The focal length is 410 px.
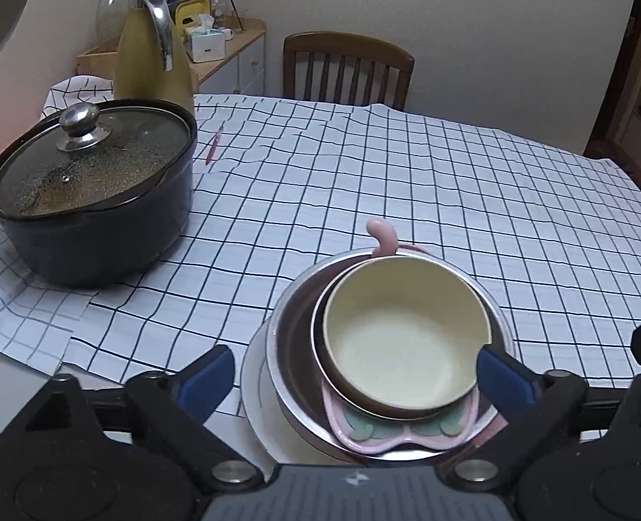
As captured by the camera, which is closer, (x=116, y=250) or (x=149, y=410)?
(x=149, y=410)

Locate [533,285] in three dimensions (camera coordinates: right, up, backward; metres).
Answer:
(0.260, -0.032, -0.458)

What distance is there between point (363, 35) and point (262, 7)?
1.174 ft

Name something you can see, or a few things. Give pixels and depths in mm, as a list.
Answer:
- pot (90, 192): 339 mm
- cream bowl (405, 330): 293 mm
- white plate (257, 397): 311 mm
- bench (471, 192): 599 mm
- pink dish (394, 427): 240 mm

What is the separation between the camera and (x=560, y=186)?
644 mm

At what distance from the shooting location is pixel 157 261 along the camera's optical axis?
0.45m

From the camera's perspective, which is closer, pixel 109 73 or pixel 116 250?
pixel 116 250

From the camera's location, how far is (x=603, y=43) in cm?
105.8

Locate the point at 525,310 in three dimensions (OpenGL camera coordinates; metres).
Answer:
(0.232, -0.059, -0.426)

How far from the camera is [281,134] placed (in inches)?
27.17

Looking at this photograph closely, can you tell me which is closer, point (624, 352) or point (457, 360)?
point (457, 360)

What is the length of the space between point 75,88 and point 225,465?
826 millimetres

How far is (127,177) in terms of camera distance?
1.178 feet

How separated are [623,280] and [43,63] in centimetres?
117.2

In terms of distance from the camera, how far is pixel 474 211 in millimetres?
563

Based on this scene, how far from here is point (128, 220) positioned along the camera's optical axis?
0.35 metres

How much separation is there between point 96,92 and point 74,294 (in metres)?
0.48

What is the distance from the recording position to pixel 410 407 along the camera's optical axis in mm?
230
